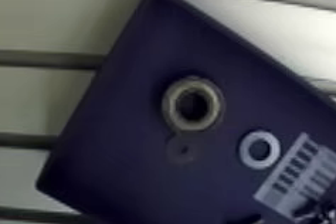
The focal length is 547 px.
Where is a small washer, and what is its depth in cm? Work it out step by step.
Location: (262, 146)
Edge pixels: (240, 143), (277, 156)
Size in pixels = sqrt((277 - 240)^2 + (156 - 143)^2) = 39 px
Physical size ≈ 2.3 cm
Depth = focal length * physical size / size in pixels = 547 * 2.3 / 39 = 32.3 cm
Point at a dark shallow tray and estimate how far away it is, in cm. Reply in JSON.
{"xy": [152, 88], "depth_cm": 29.5}
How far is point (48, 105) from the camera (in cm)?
30.3
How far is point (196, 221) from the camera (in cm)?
33.0
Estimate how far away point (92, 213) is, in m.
0.300
